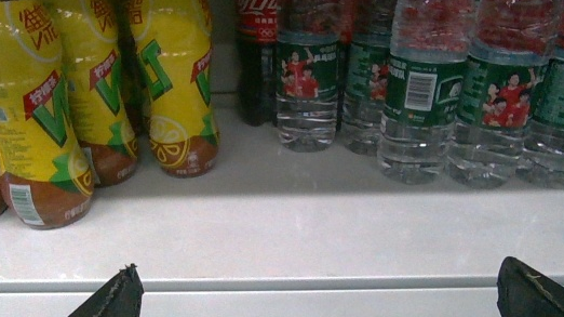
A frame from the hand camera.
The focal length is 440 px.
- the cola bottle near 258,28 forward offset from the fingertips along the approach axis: 40.7 cm
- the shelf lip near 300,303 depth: 30.0 cm
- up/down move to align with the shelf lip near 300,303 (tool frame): down: 15.0 cm
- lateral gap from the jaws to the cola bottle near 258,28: left: 2.6 cm
